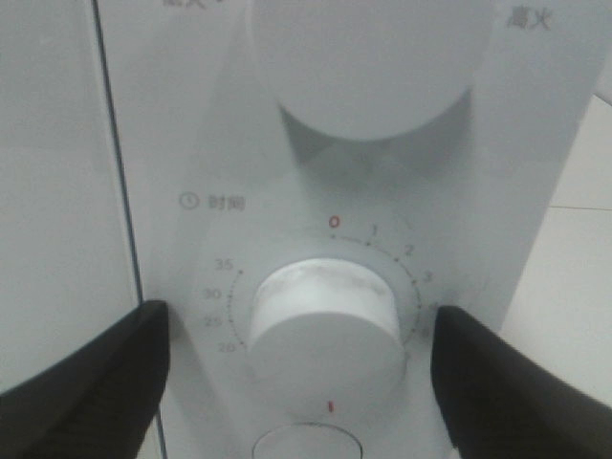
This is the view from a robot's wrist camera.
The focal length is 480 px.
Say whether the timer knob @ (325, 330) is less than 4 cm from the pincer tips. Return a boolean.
true
